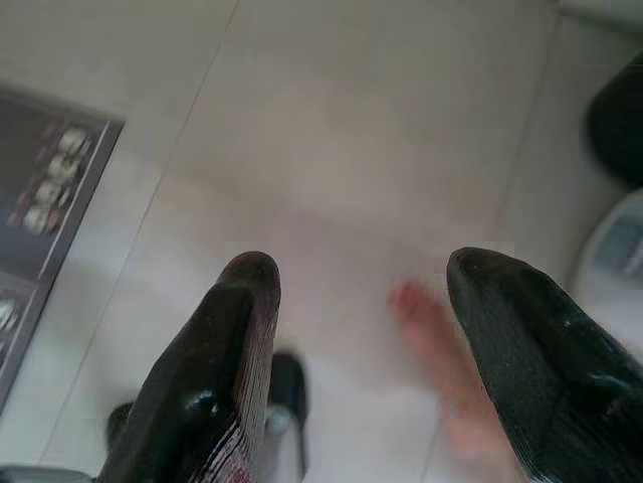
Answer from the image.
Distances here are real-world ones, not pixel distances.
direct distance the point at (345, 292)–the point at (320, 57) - 47.9 cm
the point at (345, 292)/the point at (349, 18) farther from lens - the point at (349, 18)
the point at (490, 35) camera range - 85.7 cm
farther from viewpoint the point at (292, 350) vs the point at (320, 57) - the point at (320, 57)
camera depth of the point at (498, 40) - 85.7 cm
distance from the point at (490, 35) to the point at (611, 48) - 26.3 cm
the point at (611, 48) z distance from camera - 86.1 cm
